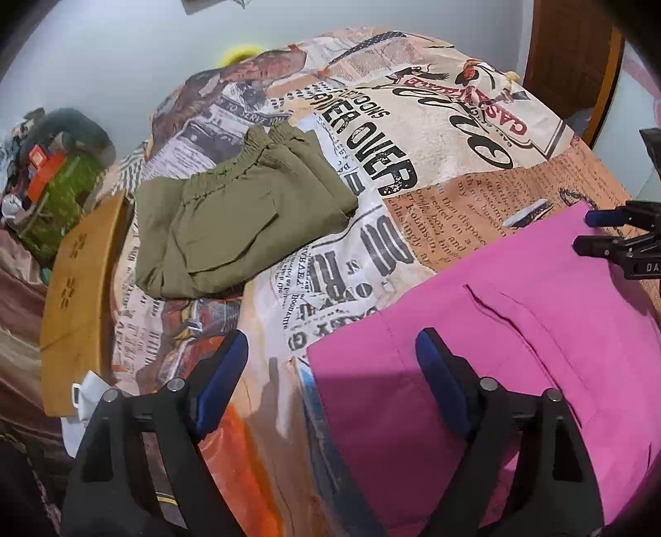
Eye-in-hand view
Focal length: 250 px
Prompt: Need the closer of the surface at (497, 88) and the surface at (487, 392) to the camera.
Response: The surface at (487, 392)

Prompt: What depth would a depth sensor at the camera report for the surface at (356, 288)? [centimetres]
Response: Roughly 19.0 cm

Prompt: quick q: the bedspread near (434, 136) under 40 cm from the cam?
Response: Yes

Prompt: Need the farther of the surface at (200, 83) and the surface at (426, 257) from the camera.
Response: The surface at (200, 83)

